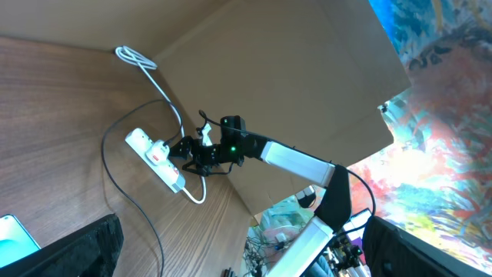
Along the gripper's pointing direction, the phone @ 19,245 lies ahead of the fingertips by sixteen centimetres.
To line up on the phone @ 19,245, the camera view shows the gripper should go down.
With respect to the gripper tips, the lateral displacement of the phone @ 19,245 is thirty centimetres left.
